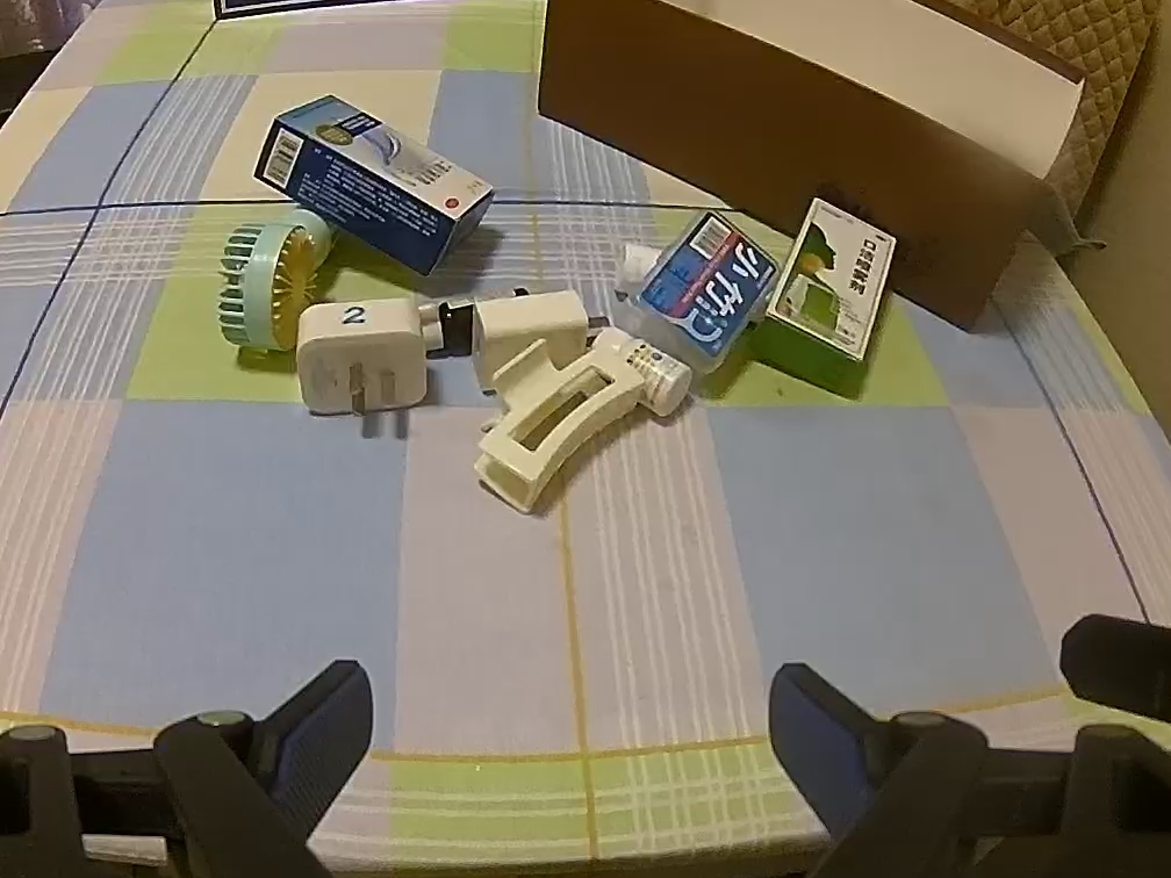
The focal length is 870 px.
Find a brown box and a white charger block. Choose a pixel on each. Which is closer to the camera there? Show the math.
Brown box: pixel (766, 67), depth ~ 46.1 cm
White charger block: pixel (359, 350), depth ~ 37.5 cm
Depths: 37.5 < 46.1
Closer: white charger block
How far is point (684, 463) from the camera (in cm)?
40.4
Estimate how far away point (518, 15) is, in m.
0.694
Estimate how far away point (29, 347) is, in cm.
40.8
